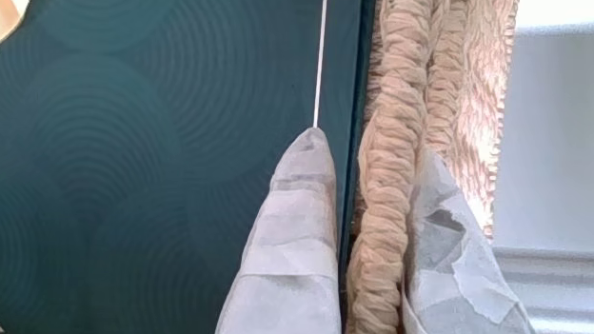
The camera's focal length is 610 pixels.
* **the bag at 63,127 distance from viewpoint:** 19 centimeters
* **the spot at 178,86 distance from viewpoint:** 17 centimeters
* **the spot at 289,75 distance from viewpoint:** 16 centimeters
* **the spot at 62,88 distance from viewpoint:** 19 centimeters
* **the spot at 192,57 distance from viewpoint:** 17 centimeters
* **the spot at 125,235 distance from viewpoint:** 18 centimeters
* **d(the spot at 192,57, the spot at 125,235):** 6 centimeters
